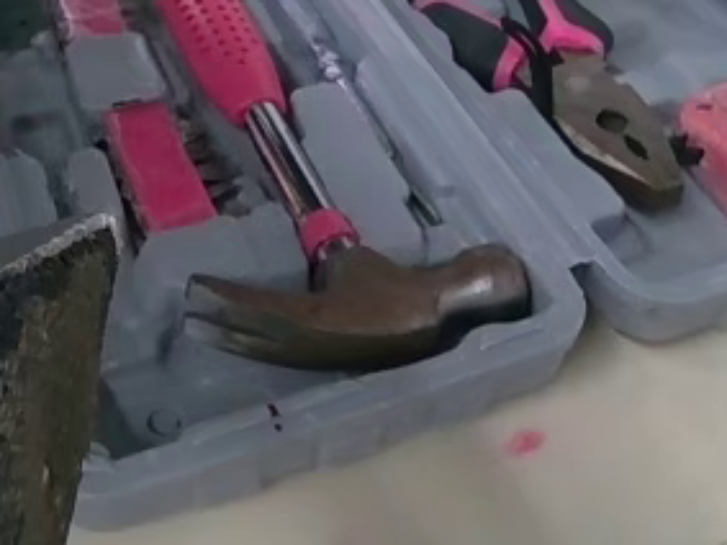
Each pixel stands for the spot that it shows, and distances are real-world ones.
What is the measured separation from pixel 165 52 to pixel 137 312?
0.094m

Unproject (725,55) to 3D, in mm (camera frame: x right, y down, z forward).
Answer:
(108, -65, 293)

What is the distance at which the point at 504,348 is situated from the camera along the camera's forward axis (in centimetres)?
21.1

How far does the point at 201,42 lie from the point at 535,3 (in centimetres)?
10.0

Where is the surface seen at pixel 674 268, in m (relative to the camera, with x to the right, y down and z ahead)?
(0.075, -0.001, 0.242)

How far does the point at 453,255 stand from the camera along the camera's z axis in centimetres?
23.6

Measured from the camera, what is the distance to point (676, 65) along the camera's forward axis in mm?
286

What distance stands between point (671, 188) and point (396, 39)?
0.089 m

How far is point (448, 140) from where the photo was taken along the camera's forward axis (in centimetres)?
25.4

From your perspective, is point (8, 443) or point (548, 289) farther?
point (548, 289)

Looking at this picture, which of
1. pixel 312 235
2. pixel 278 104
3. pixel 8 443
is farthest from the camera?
pixel 278 104

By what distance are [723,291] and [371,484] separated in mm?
91

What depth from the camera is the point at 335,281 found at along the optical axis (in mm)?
218

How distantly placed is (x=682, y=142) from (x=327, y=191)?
0.311ft

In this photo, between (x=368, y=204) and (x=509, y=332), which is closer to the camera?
(x=509, y=332)

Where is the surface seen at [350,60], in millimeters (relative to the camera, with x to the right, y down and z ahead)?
(-4, -61, 285)

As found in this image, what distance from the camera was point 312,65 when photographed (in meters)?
0.284

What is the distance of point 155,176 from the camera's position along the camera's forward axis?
0.795ft

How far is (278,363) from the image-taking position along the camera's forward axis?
213 mm

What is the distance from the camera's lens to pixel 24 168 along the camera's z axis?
0.245 metres

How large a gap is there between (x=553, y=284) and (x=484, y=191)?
0.105ft

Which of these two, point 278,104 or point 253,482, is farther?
point 278,104

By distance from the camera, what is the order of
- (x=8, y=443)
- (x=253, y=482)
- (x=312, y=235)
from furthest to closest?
(x=312, y=235), (x=253, y=482), (x=8, y=443)
